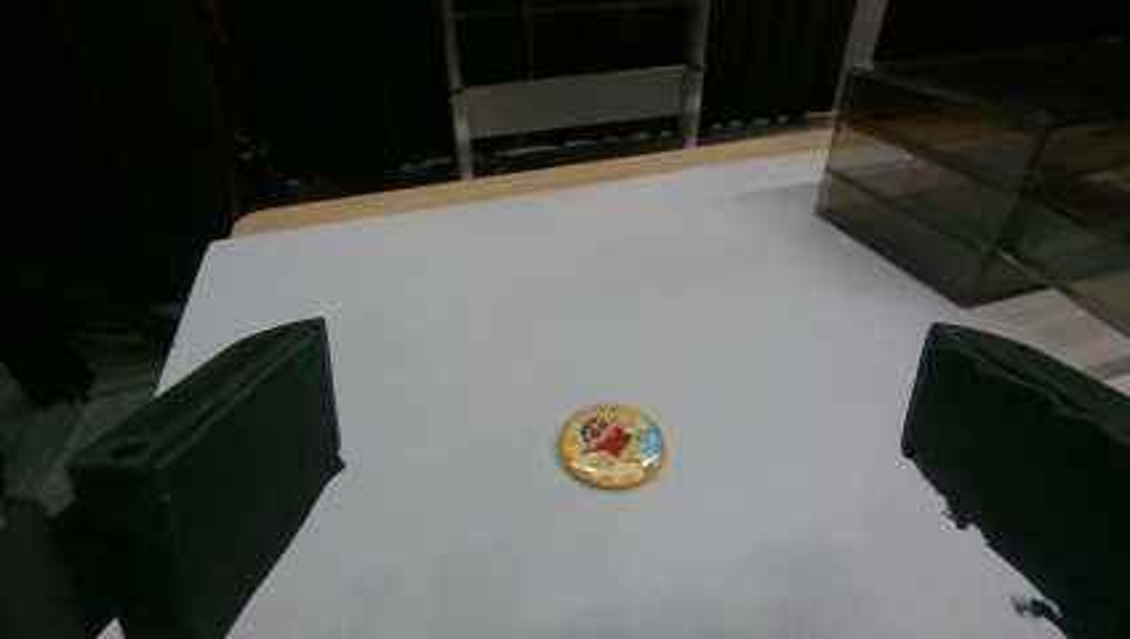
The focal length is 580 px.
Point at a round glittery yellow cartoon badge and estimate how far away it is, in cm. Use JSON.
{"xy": [608, 443], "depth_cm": 23.9}
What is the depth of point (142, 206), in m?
1.346
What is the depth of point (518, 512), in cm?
21.9
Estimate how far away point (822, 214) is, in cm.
41.5
